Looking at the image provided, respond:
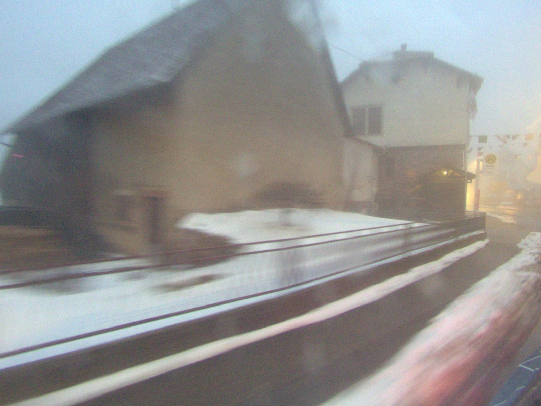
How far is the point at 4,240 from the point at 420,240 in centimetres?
738

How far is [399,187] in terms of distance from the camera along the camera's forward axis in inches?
917

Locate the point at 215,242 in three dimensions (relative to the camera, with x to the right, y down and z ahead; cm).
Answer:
(-119, 82, 722)

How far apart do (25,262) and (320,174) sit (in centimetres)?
1004

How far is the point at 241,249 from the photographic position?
662cm

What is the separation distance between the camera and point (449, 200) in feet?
63.7

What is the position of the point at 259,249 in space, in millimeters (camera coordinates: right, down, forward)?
(-216, 900, 6788)

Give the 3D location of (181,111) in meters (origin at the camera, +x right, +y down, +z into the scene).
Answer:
(-0.60, -0.59, 2.23)

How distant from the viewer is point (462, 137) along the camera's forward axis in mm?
21462

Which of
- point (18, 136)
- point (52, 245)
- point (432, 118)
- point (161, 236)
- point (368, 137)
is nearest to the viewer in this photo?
point (52, 245)

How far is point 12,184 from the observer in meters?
16.7

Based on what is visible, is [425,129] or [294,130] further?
[425,129]

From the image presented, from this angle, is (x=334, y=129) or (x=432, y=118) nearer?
(x=334, y=129)

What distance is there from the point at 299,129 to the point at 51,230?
8.44m

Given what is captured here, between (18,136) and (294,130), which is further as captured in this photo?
(18,136)

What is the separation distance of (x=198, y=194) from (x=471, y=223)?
8.10 m

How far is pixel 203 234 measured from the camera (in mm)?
6412

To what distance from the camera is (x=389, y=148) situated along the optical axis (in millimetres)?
24066

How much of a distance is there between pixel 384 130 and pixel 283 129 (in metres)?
14.6

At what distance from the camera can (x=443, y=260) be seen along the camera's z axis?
25.7 ft

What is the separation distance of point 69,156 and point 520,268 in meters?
13.7

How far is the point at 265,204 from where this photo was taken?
7.15 metres

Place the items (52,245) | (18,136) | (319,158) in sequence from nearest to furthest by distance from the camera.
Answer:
(52,245)
(319,158)
(18,136)
